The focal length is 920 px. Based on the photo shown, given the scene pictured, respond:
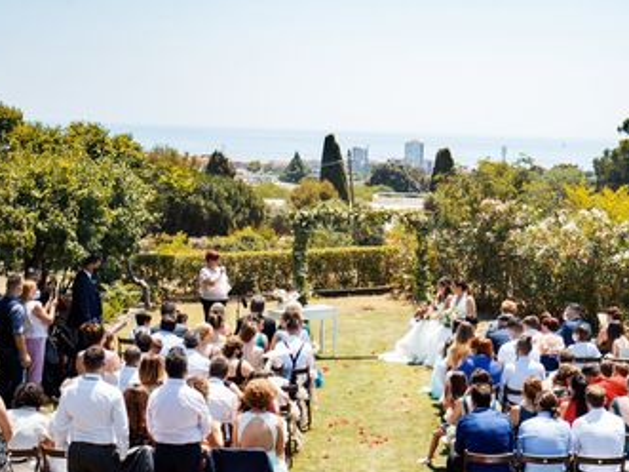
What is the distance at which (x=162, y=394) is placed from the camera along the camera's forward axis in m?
8.92

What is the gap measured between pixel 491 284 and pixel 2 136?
766 inches

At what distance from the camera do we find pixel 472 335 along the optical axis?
13.1 metres

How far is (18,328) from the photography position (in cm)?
1292

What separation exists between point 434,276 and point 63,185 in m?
11.0

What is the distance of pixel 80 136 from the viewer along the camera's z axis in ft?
103

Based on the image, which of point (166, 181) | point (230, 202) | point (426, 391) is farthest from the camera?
point (230, 202)

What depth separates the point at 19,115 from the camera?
44546 millimetres

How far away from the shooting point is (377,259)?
29.6 meters

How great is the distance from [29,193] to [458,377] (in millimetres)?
9878

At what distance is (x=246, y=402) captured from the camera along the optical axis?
387 inches

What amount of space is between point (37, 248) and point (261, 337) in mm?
6657

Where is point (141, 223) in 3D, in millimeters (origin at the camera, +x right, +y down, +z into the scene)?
(-4020, -253, 22581)

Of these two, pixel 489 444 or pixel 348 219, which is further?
pixel 348 219

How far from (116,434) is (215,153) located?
2180 inches

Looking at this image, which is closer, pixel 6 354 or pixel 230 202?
pixel 6 354

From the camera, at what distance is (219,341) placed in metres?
13.0

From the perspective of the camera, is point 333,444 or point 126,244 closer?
point 333,444

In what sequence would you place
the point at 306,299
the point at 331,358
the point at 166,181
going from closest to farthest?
the point at 331,358, the point at 306,299, the point at 166,181

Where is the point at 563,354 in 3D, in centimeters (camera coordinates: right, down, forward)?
(354, 169, 1282)

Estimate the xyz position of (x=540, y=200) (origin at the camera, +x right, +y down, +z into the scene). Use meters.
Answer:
(8.19, -1.30, 33.08)

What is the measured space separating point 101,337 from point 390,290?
17.6 meters

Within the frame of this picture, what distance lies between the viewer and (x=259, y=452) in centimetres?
937
